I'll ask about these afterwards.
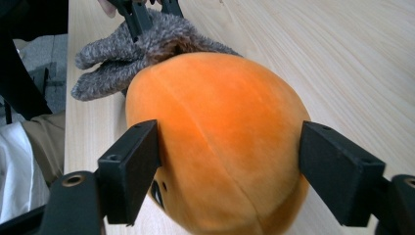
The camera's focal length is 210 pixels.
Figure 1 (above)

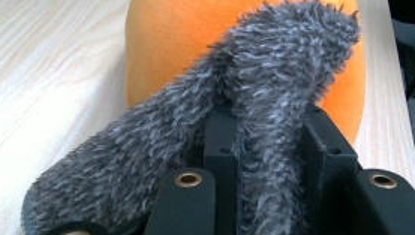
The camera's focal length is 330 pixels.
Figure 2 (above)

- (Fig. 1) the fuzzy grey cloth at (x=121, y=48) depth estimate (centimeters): 16.0
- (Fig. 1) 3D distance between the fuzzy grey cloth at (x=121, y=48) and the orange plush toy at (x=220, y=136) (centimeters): 11.9
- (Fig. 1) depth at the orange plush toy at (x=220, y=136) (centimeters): 8.6
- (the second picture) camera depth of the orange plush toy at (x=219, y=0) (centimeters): 13.3
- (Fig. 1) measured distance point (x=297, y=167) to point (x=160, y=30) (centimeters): 11.8
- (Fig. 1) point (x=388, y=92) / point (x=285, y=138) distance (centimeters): 22.6
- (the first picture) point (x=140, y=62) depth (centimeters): 16.0
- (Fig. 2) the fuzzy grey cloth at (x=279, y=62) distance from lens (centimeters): 9.1
